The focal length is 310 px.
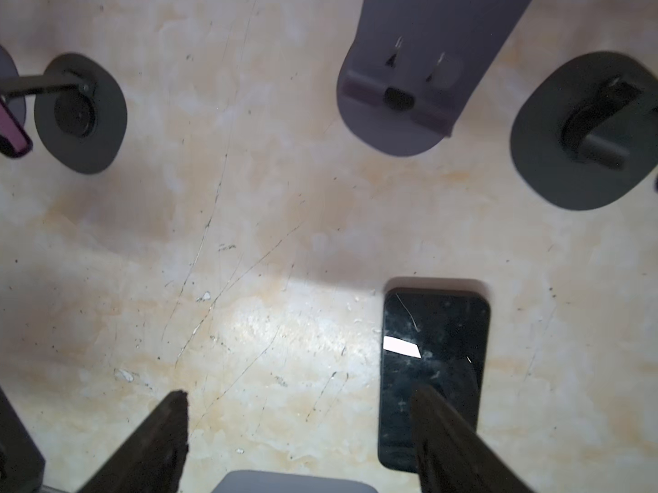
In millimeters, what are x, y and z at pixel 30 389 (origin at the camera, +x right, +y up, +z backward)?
(-311, -139, -292)

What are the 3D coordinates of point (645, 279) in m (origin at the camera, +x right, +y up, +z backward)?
(0.204, -0.019, -0.220)

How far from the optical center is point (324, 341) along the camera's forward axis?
0.250 m

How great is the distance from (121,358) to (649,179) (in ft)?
1.378

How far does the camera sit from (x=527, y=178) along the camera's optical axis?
21.1cm

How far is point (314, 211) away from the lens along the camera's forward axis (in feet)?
0.750

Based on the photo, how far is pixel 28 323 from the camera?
0.275m

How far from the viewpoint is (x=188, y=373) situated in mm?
269

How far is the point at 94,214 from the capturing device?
245 millimetres

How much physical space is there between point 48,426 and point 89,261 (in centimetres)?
19.1

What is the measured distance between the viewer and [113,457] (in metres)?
0.063

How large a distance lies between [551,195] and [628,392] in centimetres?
14.4

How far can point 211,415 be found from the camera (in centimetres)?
27.6

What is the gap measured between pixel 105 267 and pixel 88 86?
0.139 meters

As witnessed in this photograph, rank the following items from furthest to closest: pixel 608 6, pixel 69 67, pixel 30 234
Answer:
pixel 30 234 → pixel 69 67 → pixel 608 6

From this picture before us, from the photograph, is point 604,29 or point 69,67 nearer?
point 604,29

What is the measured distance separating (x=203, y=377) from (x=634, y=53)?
36.8 cm

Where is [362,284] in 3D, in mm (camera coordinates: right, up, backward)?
(25, -26, -237)

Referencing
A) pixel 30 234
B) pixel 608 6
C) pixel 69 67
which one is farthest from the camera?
pixel 30 234

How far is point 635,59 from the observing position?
19.4 cm

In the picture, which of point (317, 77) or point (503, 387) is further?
point (503, 387)

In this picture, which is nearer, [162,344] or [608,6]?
[608,6]

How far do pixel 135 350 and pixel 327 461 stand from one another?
0.649 ft
